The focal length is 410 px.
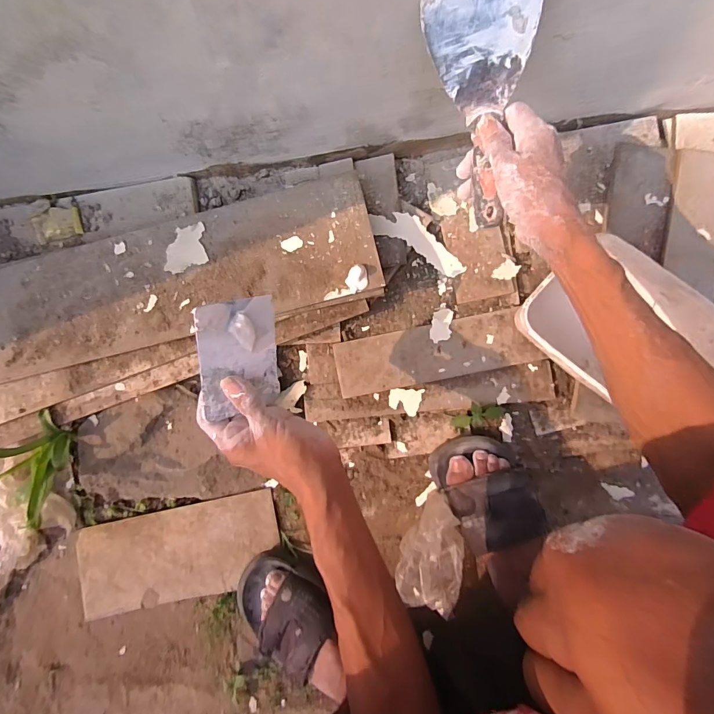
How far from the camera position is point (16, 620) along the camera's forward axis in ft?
2.074

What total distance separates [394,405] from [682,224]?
0.423 meters

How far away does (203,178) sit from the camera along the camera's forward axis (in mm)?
550

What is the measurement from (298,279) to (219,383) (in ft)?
0.601

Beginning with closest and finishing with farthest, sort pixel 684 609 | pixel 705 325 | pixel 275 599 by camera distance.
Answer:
1. pixel 684 609
2. pixel 705 325
3. pixel 275 599

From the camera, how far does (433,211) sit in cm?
56.0

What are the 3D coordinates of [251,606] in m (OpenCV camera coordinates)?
(-0.150, 0.351, 0.584)

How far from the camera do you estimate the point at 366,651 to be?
337 millimetres

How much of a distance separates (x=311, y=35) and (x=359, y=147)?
0.185 m

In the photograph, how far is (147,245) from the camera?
50.8 centimetres

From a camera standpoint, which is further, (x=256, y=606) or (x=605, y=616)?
(x=256, y=606)

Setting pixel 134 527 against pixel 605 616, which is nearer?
pixel 605 616

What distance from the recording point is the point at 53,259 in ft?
1.679

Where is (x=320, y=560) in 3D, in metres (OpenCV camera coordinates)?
(-0.032, 0.169, 0.348)

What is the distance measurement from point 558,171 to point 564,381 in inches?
12.08

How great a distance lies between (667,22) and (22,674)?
1183 mm

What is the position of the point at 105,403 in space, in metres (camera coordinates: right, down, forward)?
(-0.341, 0.063, 0.539)

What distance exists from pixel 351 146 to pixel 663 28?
1.113ft

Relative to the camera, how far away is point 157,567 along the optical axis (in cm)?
60.0

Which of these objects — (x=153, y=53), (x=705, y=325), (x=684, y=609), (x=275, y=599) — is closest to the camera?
(x=684, y=609)

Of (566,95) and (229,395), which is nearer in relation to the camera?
(229,395)

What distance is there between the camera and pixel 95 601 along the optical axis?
0.595 m

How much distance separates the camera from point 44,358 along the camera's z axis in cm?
50.5
